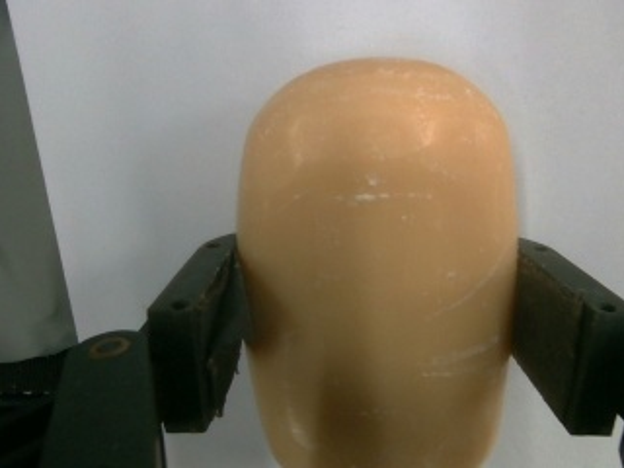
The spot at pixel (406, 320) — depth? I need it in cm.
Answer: I'd say 8.0 cm.
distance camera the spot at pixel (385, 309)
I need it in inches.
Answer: 3.1 in or so.
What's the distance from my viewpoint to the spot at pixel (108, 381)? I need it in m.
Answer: Somewhere near 0.060 m.
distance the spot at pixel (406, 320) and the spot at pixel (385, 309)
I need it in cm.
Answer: Best guess: 0.5 cm.
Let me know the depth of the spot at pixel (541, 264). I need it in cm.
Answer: Looks like 8.1 cm.
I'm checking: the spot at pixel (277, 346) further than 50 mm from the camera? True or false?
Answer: true
